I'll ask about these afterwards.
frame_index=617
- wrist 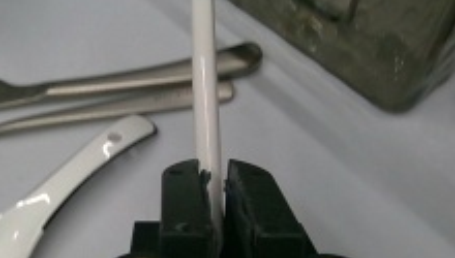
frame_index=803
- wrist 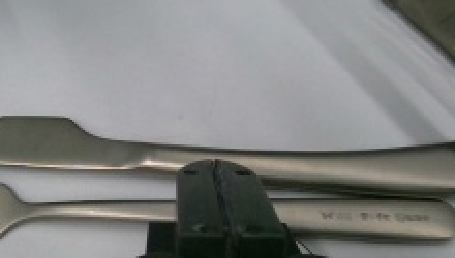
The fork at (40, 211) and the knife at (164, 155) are 4.3 cm apart.
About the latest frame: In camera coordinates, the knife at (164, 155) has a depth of 14.3 cm.
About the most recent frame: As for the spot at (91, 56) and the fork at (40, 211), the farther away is the spot at (91, 56).
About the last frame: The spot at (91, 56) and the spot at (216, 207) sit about 11.4 cm from each other.
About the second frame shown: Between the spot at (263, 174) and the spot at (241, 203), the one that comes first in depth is the spot at (241, 203).
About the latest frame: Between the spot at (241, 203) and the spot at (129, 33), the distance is 11.7 cm.
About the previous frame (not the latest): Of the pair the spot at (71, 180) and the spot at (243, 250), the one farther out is the spot at (71, 180).
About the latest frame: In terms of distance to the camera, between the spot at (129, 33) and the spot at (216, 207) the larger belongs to the spot at (129, 33).
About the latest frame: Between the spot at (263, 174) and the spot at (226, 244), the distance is 6.9 cm.
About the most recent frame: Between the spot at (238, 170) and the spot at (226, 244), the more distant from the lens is the spot at (238, 170).
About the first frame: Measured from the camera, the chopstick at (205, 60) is 11.2 cm away.
